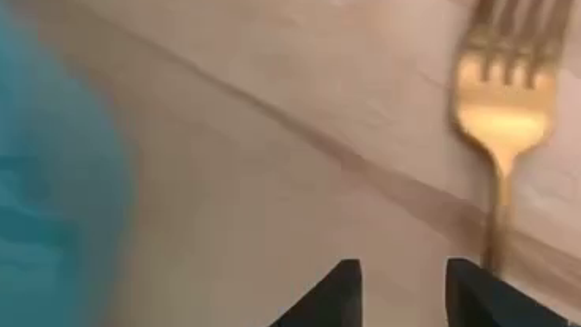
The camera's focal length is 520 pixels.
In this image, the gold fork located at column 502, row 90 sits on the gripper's right.
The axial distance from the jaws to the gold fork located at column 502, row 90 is 4 centimeters.
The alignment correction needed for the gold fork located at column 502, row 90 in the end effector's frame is 3 centimeters right and 3 centimeters up.
